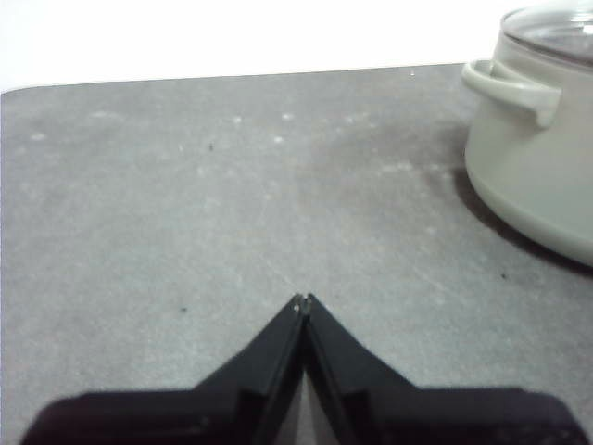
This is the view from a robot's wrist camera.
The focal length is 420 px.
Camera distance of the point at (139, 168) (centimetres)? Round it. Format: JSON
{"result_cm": 43}
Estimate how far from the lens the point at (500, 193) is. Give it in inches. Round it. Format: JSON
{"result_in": 12}
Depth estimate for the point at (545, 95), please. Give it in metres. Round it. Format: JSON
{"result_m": 0.25}
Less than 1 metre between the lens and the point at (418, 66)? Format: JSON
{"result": true}
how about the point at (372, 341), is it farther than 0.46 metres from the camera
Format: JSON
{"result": false}
